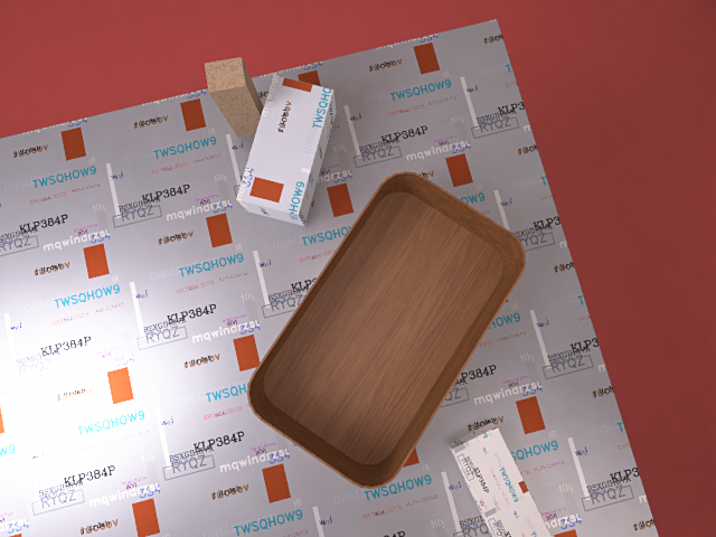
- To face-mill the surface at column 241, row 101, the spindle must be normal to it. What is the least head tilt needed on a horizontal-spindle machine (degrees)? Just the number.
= 0
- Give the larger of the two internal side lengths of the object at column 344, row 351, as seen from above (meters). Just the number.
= 0.366
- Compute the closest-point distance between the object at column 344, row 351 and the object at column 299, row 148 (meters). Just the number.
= 0.070
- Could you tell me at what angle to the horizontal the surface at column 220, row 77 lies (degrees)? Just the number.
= 0
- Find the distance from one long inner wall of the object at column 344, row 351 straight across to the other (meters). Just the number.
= 0.211
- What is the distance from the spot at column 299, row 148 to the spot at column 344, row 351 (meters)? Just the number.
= 0.292
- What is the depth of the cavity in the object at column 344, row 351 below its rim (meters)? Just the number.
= 0.086
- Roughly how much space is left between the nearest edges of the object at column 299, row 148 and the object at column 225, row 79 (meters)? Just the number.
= 0.006
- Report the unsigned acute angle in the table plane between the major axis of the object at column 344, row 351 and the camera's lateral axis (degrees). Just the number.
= 57
